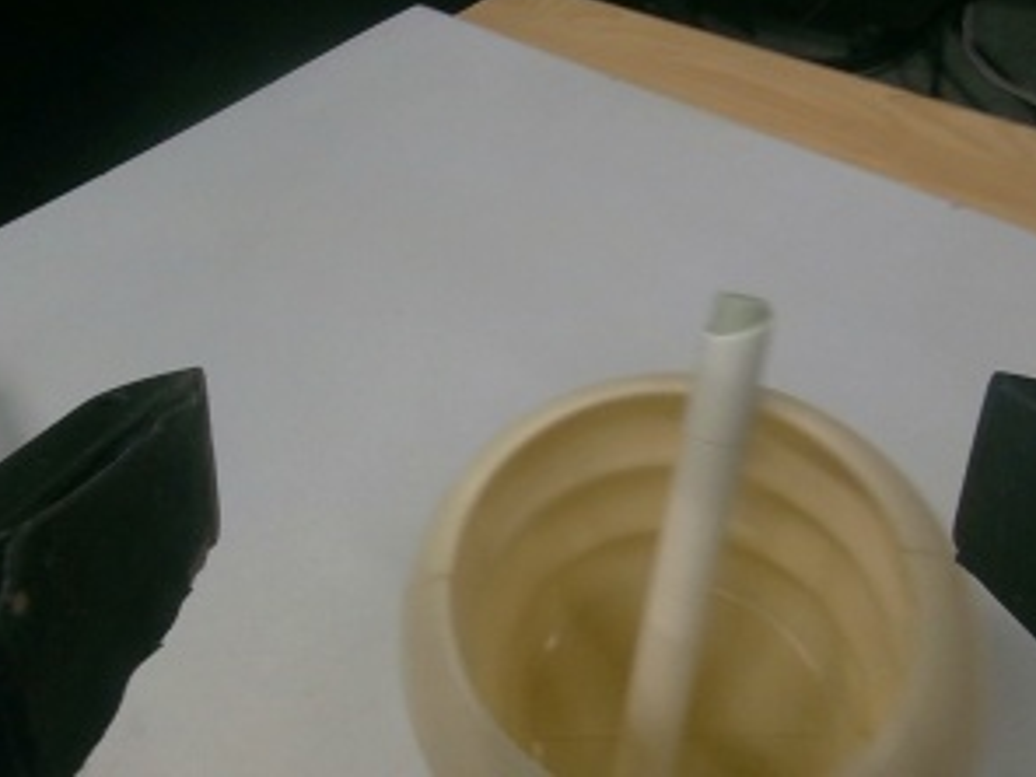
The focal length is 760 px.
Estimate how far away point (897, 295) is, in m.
0.293
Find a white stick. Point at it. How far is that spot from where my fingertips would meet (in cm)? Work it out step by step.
Where the fingertips would meet: at (566, 400), depth: about 11.2 cm
White stick: at (726, 383), depth: about 14.1 cm
Ahead = object depth - fingertip depth = 14.1 - 11.2 = 2.9 cm
Right of the fingertips: about 3.2 cm
Down from the fingertips: about -0.2 cm
Total distance = sqrt(ahead^2 + right^2 + down^2) = sqrt(2.9^2 + 3.2^2 + (-0.2)^2) = 4.3 cm
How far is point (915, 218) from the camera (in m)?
0.319
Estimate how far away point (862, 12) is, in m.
1.438
